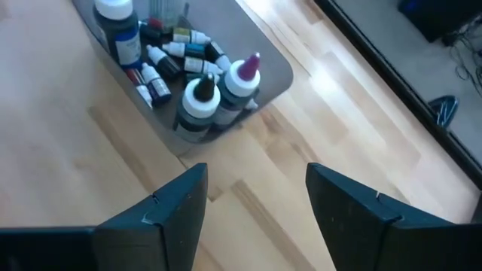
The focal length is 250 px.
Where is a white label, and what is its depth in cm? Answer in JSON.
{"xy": [190, 135], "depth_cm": 21.9}
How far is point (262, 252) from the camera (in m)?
0.26
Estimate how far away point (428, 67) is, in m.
2.12
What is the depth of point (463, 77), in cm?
224.8
